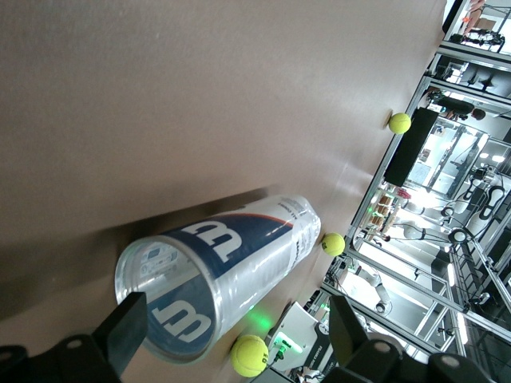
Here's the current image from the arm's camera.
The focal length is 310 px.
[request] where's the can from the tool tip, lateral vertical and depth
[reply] left: 1.9 cm, up: 2.2 cm, forward: 0.1 cm
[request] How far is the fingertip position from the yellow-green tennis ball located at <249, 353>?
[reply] 40.8 cm
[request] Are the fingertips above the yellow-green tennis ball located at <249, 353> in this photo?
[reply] yes
